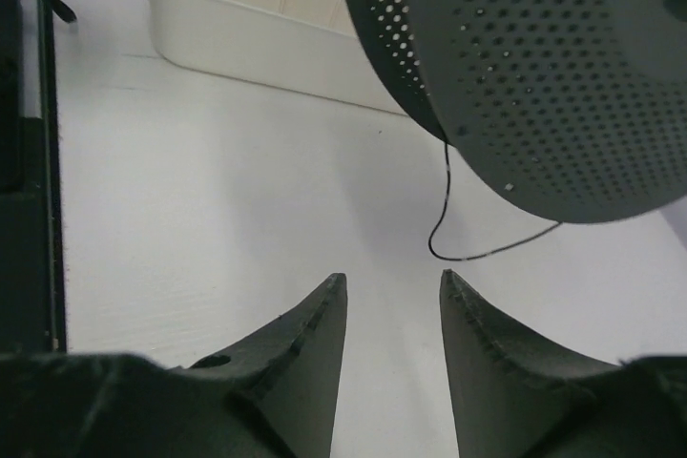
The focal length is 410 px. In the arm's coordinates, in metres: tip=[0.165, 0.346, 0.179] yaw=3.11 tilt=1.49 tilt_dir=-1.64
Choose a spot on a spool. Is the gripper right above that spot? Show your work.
Spool: pixel (583, 105)
Spot straight below the gripper: (288, 381)
Offset right in the picture ≈ 0.031 m
Offset up in the picture ≈ 0.029 m
Picture right, in the arm's axes = (cos(yaw), sin(yaw)) = (cos(3.11), sin(3.11)) = (-1.000, 0.032)
Picture up, in the arm's axes = (-sin(yaw), cos(yaw)) = (-0.032, -1.000)
Move = offset right * picture right + offset up * picture up = 0.031 * (-1.000, 0.032) + 0.029 * (-0.032, -1.000) = (-0.032, -0.028) m
Goal = tip + move = (0.165, 0.346) + (-0.032, -0.028) = (0.133, 0.318) m
Distance to move = sqrt((-0.032)^2 + (-0.028)^2) = 0.043 m
Lined up (within 0.02 m)? 0.043 >= 0.02, so no
